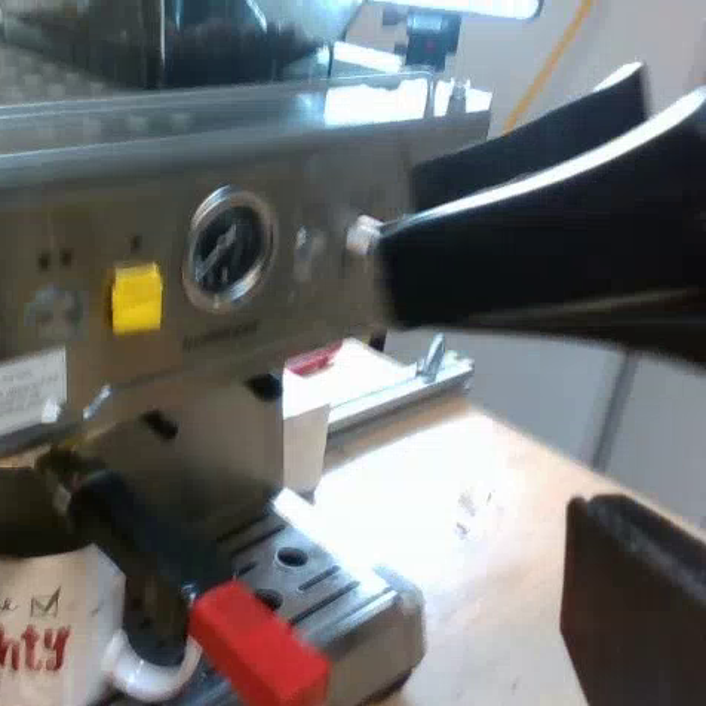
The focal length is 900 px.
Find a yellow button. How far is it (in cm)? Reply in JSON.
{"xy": [135, 297], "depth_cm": 30.2}
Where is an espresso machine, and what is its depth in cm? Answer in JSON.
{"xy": [54, 246], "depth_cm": 27.7}
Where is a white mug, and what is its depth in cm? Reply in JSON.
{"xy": [31, 623], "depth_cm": 38.2}
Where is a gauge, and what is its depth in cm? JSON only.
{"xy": [229, 249], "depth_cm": 32.9}
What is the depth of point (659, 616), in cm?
9.4
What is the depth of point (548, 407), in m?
1.584
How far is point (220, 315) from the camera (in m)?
0.339
